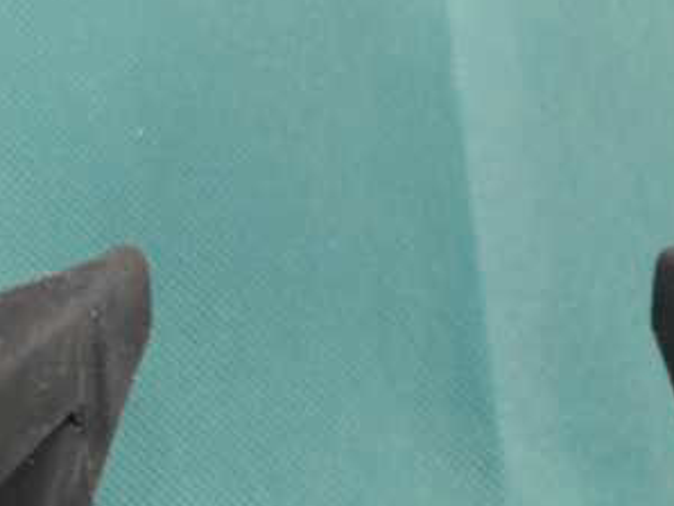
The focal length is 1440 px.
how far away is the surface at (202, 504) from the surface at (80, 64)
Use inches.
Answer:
~3.2 inches
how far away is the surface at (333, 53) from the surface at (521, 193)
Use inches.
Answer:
~1.7 inches
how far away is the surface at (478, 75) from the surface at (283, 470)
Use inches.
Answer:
~3.1 inches
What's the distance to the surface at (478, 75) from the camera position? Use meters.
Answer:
~0.262 meters
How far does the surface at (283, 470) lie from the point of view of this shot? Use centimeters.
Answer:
~24.6 centimeters
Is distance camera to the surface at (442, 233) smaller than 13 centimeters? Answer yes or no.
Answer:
No
